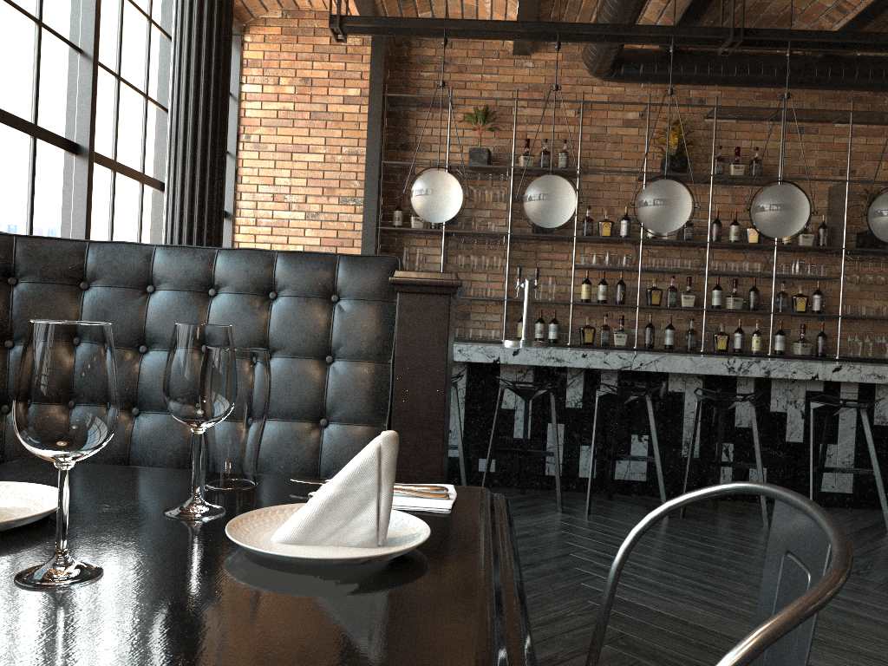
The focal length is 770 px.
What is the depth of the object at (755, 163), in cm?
666.9
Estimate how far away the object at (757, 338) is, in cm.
668.1
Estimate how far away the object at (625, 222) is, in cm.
673.9
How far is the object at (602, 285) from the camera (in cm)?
677.1
